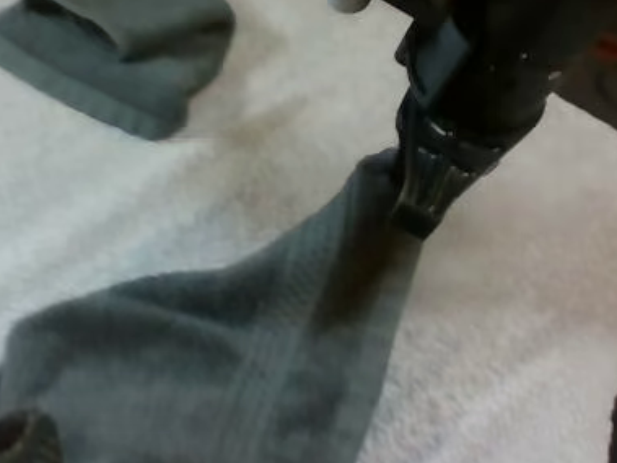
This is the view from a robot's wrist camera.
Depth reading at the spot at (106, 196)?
23.0 inches.
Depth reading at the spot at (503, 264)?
23.6 inches.
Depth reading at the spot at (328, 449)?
19.0 inches.
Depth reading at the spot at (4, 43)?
26.1 inches.
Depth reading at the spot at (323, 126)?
26.1 inches.
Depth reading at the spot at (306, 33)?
28.9 inches.
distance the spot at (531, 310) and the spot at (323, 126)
7.4 inches.
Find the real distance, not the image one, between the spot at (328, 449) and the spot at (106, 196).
8.2 inches.
